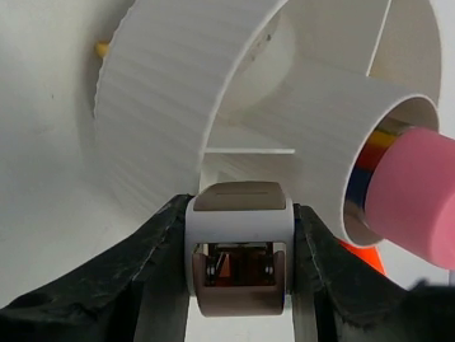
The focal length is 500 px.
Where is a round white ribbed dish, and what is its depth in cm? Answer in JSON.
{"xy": [178, 47], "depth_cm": 16.5}
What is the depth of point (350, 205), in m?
0.178
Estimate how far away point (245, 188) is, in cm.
14.8
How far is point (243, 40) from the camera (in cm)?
14.9
